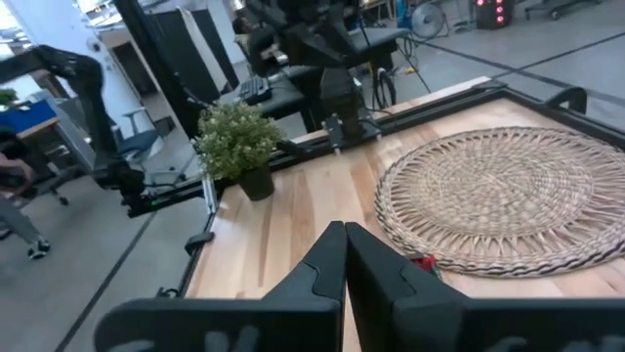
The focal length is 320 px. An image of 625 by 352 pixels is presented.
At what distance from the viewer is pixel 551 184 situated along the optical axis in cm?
45.1

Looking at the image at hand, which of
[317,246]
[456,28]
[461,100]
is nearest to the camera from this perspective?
[317,246]

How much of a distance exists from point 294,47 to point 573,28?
157.03 inches

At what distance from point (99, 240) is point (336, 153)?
260.2cm

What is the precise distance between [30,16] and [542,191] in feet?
13.450

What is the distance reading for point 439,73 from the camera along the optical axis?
10.106 feet

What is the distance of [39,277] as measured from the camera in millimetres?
2370

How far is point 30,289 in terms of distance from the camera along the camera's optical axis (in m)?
2.256

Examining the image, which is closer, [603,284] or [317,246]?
[317,246]

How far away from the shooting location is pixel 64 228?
3.009 meters

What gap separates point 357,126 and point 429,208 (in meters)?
0.317

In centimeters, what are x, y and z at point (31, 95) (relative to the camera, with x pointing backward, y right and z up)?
(-307.6, -273.8, 82.0)

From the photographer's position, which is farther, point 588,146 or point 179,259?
point 179,259

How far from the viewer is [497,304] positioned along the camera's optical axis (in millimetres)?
36

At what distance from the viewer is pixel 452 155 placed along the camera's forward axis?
1.929 feet

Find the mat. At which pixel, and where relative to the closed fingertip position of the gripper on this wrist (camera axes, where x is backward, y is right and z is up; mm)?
(488, 199), offset (-355, 250, -12)

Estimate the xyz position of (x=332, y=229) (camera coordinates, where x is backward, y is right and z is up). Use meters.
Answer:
(-0.098, 0.006, -0.015)

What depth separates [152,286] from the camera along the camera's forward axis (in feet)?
6.008
